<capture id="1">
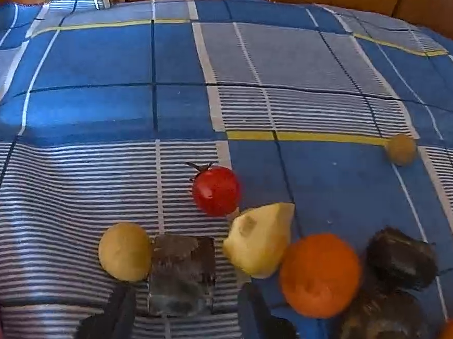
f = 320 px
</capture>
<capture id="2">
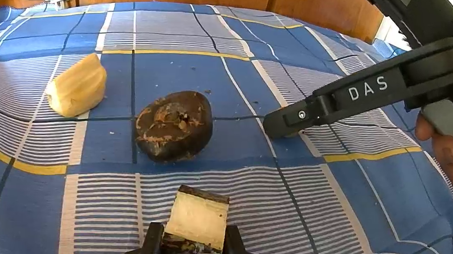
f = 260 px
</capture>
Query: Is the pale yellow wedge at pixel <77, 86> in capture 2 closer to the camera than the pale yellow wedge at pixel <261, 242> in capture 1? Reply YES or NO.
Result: NO
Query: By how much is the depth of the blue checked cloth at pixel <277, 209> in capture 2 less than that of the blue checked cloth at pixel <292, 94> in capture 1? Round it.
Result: 0.08 m
